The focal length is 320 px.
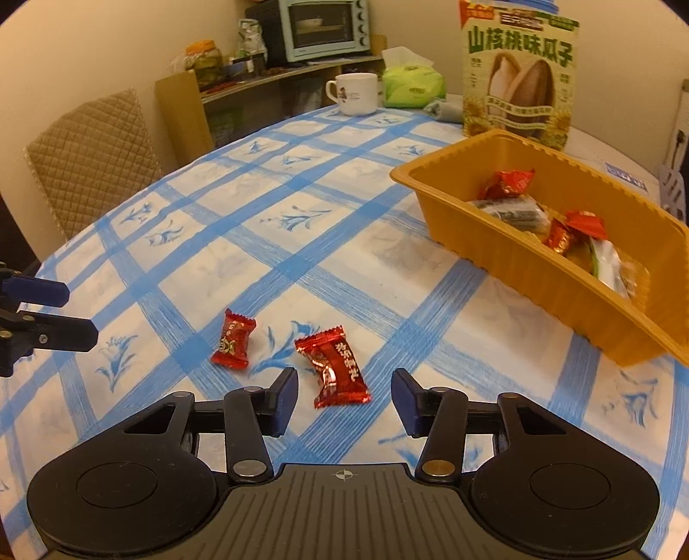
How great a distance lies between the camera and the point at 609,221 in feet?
0.84

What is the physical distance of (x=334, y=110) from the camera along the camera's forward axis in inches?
24.29

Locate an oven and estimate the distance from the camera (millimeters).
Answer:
[323,28], 971 millimeters

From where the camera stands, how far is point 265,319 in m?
0.24

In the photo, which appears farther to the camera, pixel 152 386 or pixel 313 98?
pixel 313 98

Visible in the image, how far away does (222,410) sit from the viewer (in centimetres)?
8.2

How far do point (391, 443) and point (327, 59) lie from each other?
1.37m

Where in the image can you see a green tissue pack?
[413, 86]

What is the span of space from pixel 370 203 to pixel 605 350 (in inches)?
10.59

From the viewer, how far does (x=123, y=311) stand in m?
0.26

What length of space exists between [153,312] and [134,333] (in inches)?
1.04

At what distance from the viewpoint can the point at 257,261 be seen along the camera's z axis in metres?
0.28

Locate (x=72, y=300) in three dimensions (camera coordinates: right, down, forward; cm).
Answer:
(-32.1, 0.3, 27.9)

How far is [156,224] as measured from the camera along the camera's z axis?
36.1 cm

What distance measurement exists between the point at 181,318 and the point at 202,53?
1128 mm

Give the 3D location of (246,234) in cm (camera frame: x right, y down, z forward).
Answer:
(-9.9, -6.4, 31.4)

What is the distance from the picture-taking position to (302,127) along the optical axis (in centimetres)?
54.7

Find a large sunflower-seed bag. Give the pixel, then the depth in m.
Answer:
(519, 73), 0.352 m

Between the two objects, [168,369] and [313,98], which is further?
[313,98]

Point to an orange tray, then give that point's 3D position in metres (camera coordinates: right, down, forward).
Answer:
[521, 267], at (0.130, -0.022, 0.210)

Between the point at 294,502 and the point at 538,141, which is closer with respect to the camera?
the point at 294,502

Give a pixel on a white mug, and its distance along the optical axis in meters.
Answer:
(355, 92), 0.530 meters
